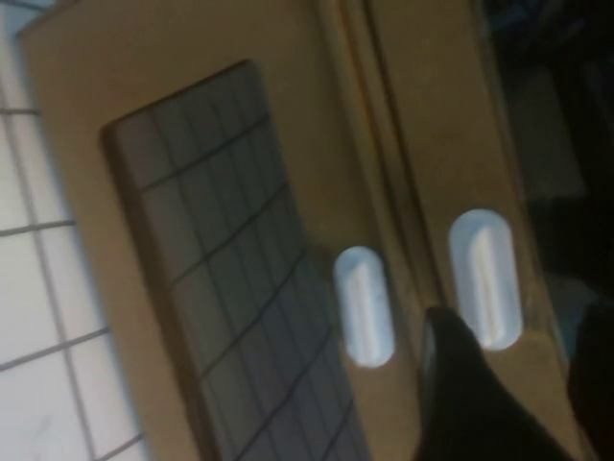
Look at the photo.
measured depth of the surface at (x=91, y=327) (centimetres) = 25.1
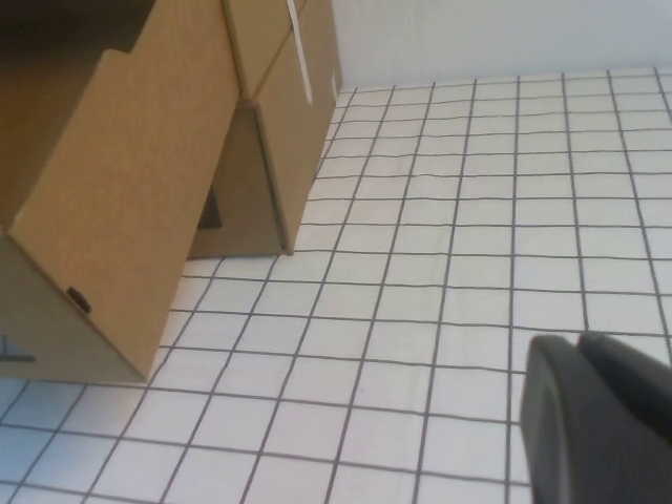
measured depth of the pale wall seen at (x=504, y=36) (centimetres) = 72.6
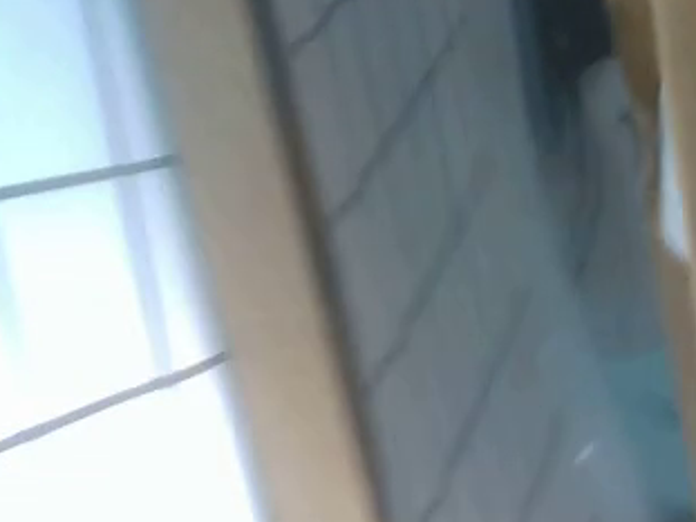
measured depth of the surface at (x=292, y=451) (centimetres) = 31.8
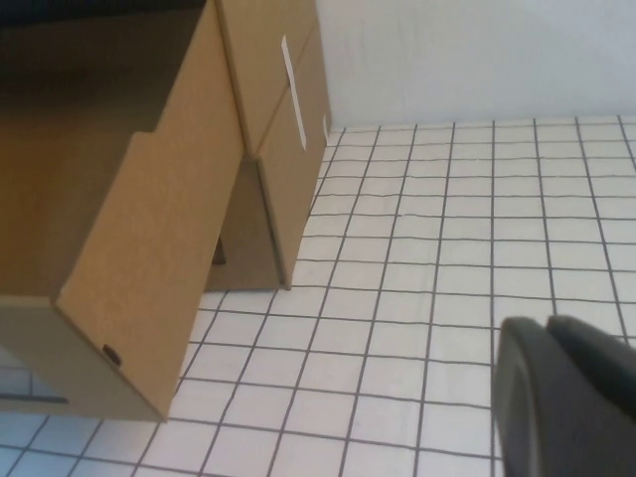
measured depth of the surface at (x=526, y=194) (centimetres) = 63.1
